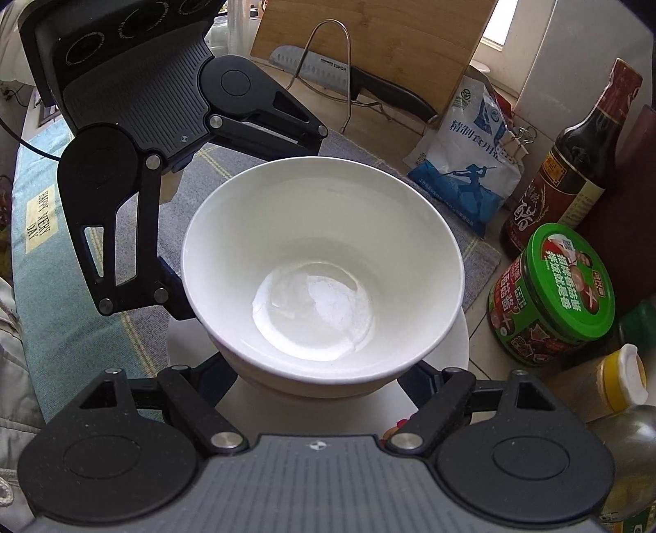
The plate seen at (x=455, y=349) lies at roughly 17.2cm from the camera.
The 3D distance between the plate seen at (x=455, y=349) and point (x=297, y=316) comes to 10.4cm.
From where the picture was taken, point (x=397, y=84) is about 30.3cm away.
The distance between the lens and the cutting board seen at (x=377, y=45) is 30.1cm.
